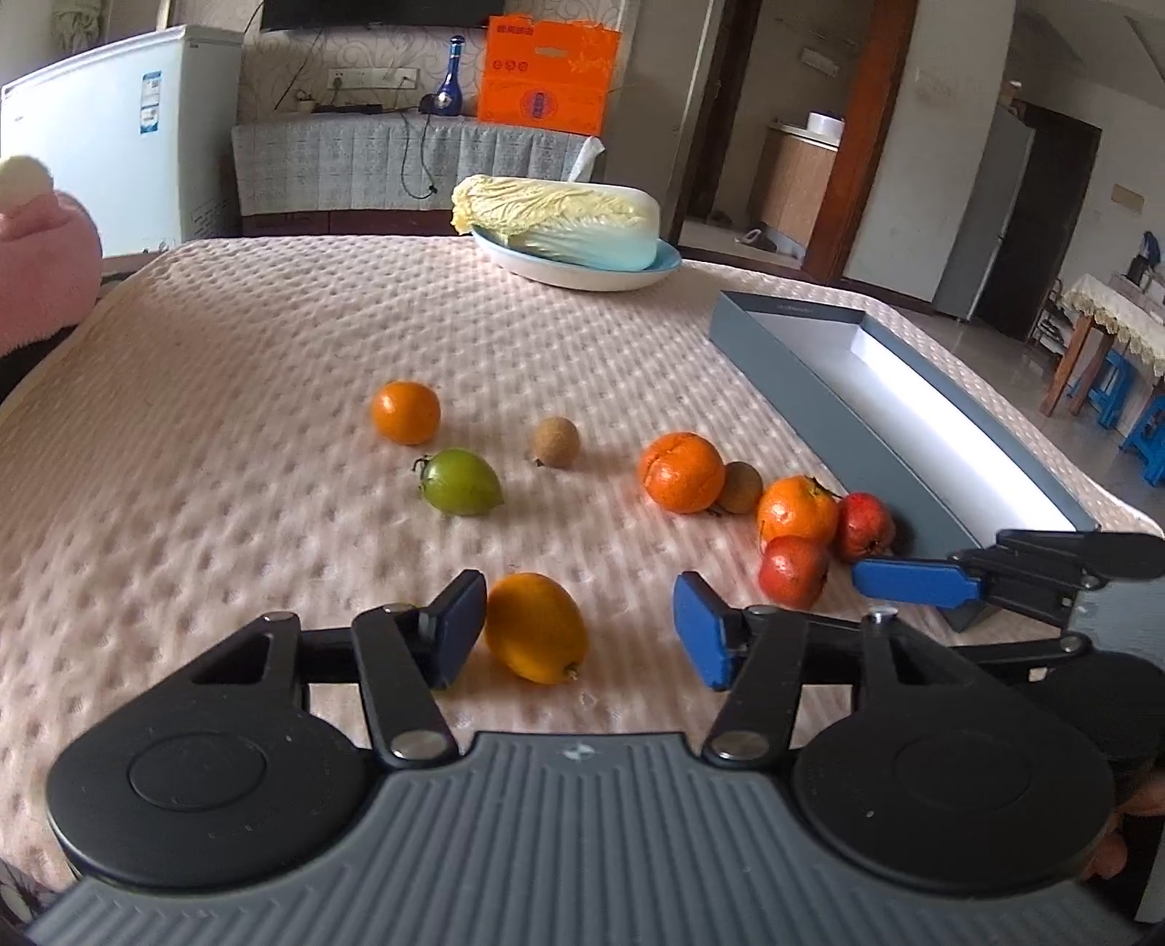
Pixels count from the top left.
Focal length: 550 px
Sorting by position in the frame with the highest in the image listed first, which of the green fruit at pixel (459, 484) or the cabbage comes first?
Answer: the cabbage
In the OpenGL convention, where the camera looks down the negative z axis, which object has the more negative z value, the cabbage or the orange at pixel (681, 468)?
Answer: the cabbage
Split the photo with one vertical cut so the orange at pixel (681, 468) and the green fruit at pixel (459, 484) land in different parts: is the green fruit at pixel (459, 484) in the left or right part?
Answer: left
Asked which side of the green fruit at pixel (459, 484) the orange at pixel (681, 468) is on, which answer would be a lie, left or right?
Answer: left
